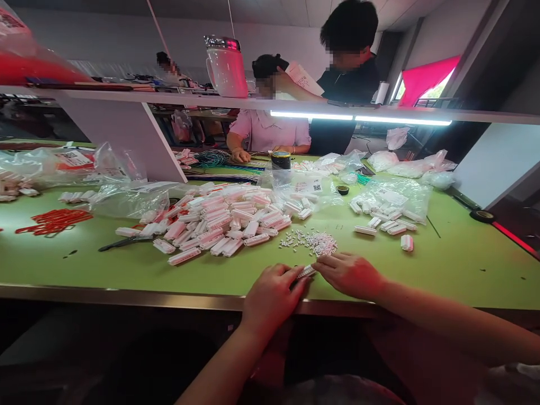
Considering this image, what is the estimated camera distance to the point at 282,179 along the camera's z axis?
0.59 meters

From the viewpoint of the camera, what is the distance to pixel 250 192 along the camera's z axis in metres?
0.54

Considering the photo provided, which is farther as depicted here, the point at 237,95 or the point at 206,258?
the point at 237,95

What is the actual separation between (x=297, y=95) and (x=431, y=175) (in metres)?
0.78

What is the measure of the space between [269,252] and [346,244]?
0.19 meters

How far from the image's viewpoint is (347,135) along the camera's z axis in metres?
1.10

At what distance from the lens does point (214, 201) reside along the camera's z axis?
495 millimetres

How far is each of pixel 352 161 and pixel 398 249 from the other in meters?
0.46

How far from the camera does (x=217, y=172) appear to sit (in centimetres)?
82.8

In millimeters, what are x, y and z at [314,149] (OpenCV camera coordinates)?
(288, -446, 1136)

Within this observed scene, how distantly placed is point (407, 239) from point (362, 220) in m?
0.13

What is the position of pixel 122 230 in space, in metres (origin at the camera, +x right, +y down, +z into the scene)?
(-0.341, 0.088, 0.530)

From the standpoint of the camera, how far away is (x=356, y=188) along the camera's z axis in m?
0.65

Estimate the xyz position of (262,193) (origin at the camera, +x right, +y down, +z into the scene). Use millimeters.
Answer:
(-16, -35, 547)

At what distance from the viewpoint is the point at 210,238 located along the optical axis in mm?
456

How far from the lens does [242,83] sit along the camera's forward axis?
514 mm

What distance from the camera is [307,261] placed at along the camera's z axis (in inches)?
15.44

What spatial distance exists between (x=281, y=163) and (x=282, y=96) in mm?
572

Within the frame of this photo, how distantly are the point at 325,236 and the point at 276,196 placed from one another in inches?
8.77
